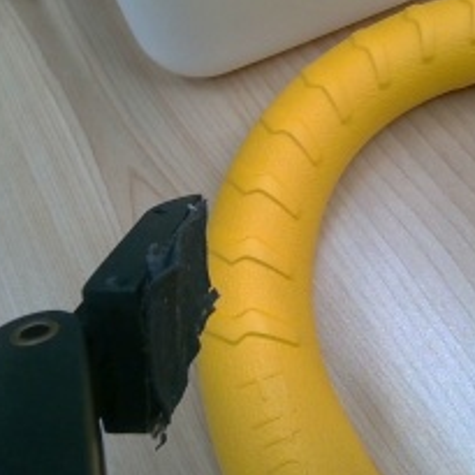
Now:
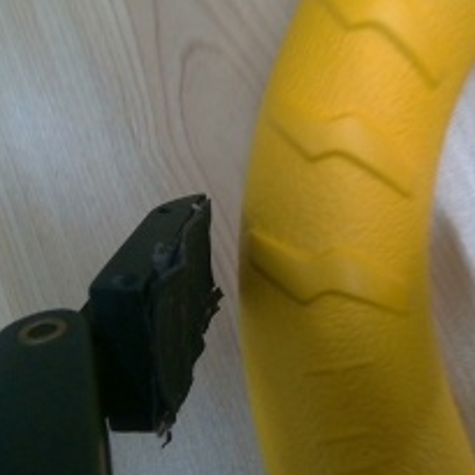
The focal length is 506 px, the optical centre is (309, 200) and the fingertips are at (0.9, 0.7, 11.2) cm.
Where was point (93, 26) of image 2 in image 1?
[91, 221]
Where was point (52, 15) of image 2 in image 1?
[63, 217]
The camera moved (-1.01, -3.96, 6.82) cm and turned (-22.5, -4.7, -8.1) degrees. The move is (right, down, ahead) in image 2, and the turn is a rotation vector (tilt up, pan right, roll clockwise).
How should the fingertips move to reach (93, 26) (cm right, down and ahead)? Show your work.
Same point in image 1: (91, 221)
Lens distortion: small
Corrected for the turn = (91, 221) rotated by (22.5, 4.7, 8.1) degrees = (138, -13)
Disparity in x = 138 - 93 = 45 px
Pixels from centre = 138 - 309 = -171 px
Depth = (focal length * move right - pixels from centre * move ahead) / disparity = (506 * (-1.01) - (-171) * 6.82) / 45 = (-511.06 - (-1166.22)) / 45 = 655.16 / 45 = 14.6 cm
Right of the camera = (x - centre x) * depth / focal length = (93 - 309) * 14.6 / 506 = -6.2 cm
Down from the camera = (y - centre y) * depth / focal length = (26 - 200) * 14.6 / 506 = -5.0 cm
From the fingertips = (right, down, depth) - fingertips = (-6.2, -5.0, 14.6) - (0.9, 0.7, 11.2) = (-7.1, -5.7, 3.4) cm
Between the fingers? no
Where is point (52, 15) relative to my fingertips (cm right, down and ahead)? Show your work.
Same point in image 1: (63, 217)
Lens distortion: small
Corrected for the turn = (63, 217) rotated by (22.5, 4.7, 8.1) degrees = (110, -21)
Disparity in x = 110 - 52 = 58 px
Pixels from centre = 110 - 309 = -199 px
Depth = (focal length * move right - pixels from centre * move ahead) / disparity = (506 * (-1.01) - (-199) * 6.82) / 58 = (-511.06 - (-1357.18)) / 58 = 846.12 / 58 = 14.6 cm
Right of the camera = (x - centre x) * depth / focal length = (52 - 309) * 14.6 / 506 = -7.4 cm
Down from the camera = (y - centre y) * depth / focal length = (15 - 200) * 14.6 / 506 = -5.3 cm
From the fingertips = (right, down, depth) - fingertips = (-7.4, -5.3, 14.6) - (0.9, 0.7, 11.2) = (-8.3, -6.0, 3.4) cm
Between the fingers? no
